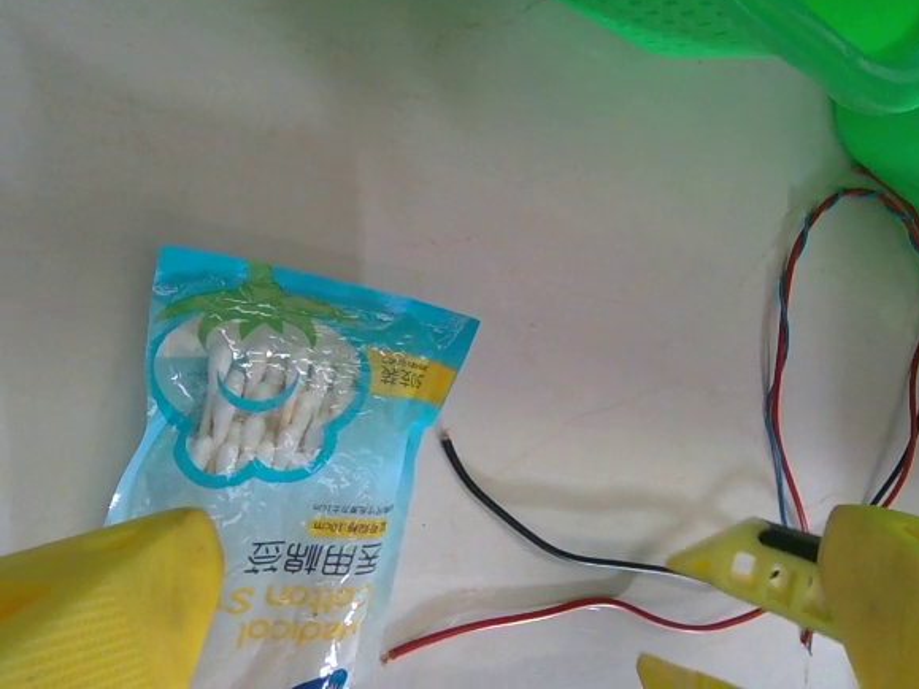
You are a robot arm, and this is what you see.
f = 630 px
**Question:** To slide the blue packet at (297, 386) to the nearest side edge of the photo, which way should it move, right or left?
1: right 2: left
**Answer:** 2: left

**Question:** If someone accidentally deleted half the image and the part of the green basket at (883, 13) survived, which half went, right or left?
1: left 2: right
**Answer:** 1: left

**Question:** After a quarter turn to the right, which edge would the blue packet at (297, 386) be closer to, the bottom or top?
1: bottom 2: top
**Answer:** 2: top

